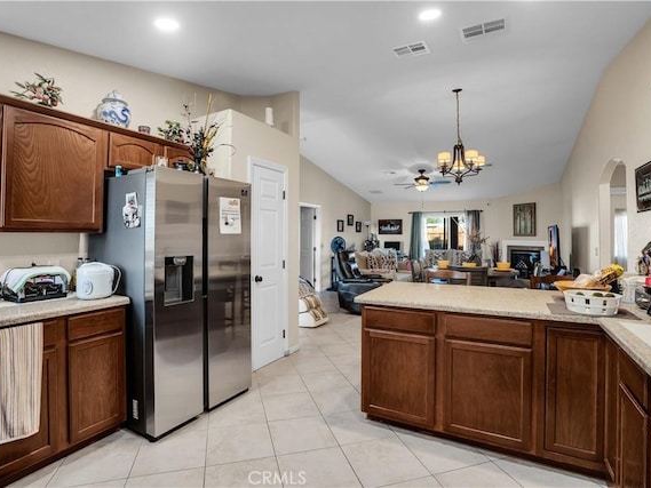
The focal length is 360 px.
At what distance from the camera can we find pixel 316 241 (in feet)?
27.8

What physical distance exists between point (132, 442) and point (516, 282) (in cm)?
588

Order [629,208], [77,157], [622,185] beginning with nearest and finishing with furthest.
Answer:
1. [77,157]
2. [629,208]
3. [622,185]

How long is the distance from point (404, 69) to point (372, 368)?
112 inches

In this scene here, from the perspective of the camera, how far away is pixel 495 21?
2772 millimetres

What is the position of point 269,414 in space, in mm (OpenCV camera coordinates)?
(-409, 1240, 2573)

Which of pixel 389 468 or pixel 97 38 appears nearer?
pixel 389 468

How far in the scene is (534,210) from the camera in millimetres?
9255

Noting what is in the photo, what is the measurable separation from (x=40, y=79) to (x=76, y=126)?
407 mm

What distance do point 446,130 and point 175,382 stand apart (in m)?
5.09

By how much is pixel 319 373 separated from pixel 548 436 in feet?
6.27

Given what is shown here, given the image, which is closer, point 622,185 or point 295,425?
point 295,425

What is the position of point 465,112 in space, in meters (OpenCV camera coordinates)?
(1.89, -1.78, 4.87)

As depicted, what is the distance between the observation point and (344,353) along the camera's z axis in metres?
3.93

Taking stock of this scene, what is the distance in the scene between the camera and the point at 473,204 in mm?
10602

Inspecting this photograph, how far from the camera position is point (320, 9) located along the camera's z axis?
245 centimetres

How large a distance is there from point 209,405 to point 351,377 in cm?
129

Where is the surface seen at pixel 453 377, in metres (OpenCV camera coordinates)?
(0.77, 0.80, 2.15)

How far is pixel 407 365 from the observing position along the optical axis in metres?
2.27

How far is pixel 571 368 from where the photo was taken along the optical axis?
6.20 ft

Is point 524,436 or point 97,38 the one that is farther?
point 97,38

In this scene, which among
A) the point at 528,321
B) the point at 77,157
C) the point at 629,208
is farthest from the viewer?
the point at 629,208

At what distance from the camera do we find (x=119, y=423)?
7.40ft
